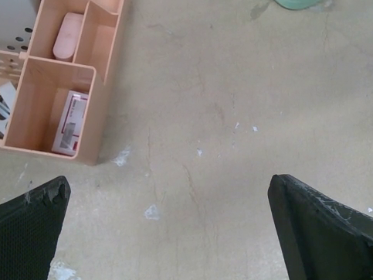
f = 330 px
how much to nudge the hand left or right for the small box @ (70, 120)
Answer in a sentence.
The side offset from the fingertips to the small box @ (70, 120) works out to 0.122 metres left.
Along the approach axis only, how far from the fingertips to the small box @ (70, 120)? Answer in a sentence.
The fingertips would come level with the small box @ (70, 120) after a forward move of 0.162 metres.
